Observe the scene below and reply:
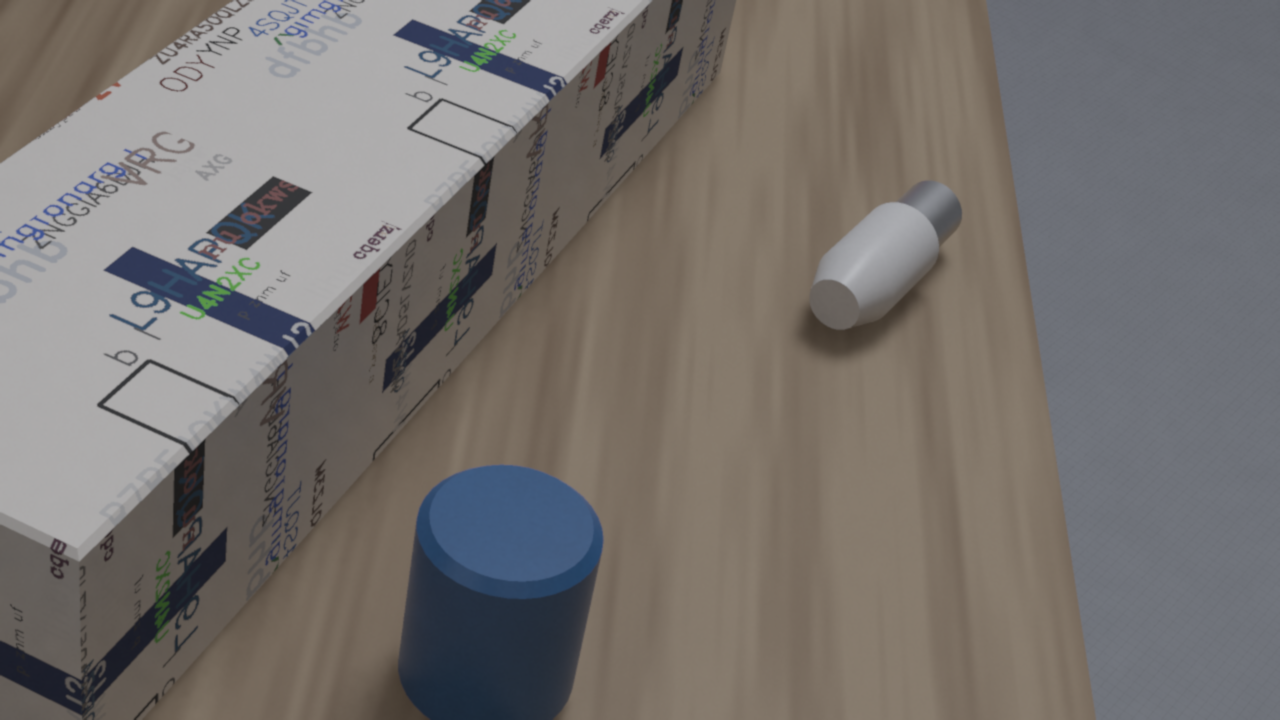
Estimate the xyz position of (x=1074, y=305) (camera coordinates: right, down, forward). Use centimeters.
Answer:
(43.8, -5.5, 200.0)

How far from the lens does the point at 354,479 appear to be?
270 millimetres

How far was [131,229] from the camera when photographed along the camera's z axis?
24.4cm

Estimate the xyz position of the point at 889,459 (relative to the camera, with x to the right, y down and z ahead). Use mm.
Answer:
(37, 15, 293)

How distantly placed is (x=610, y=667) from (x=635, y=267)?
8.6cm

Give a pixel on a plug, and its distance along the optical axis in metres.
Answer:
(884, 256), 0.311 metres

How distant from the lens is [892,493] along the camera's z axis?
0.944 ft

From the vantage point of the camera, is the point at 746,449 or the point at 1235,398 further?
the point at 1235,398

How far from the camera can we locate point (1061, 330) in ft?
6.440

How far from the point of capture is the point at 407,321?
265mm

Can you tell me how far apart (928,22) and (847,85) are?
0.035 meters

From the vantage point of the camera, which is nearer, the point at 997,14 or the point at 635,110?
the point at 635,110

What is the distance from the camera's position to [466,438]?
282mm

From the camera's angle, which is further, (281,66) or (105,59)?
(105,59)

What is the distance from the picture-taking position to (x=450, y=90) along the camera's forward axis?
281 mm

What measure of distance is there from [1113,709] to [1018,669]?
1373 mm

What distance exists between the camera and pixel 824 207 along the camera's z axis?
342 millimetres
